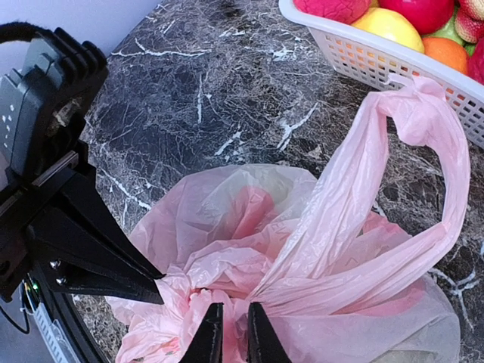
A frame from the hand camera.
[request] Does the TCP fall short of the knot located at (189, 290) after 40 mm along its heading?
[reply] No
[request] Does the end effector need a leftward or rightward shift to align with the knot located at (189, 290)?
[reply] left
